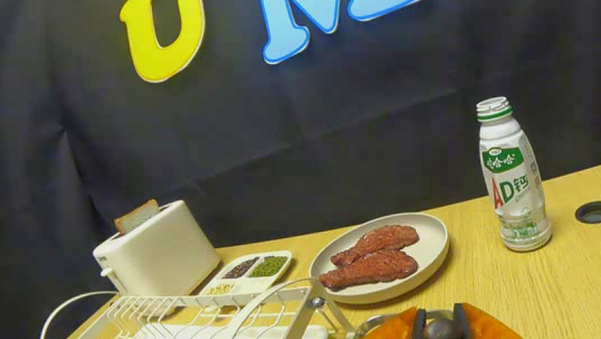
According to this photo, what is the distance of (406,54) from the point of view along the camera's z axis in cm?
52.1

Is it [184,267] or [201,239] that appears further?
[201,239]

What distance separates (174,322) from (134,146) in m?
0.53

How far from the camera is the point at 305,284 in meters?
0.49

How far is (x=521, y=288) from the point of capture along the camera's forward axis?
27.4cm

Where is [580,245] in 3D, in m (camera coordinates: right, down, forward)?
(0.271, 0.093, 0.280)

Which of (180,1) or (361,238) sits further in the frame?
(180,1)

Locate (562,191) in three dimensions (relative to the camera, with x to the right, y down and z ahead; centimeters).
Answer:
(35.6, 3.8, 41.0)

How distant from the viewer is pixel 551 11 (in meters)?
0.39

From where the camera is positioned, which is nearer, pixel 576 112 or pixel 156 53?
pixel 576 112

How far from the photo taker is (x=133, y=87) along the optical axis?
0.84m

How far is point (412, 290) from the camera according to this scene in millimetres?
364

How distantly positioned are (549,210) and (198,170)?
700 mm

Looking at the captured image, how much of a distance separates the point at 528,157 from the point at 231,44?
59.8 centimetres

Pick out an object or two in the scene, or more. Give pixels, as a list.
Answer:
- spoon (440, 336)

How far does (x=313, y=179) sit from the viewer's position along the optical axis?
68.3cm

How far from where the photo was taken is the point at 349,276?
42.7 centimetres

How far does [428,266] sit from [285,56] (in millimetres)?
477
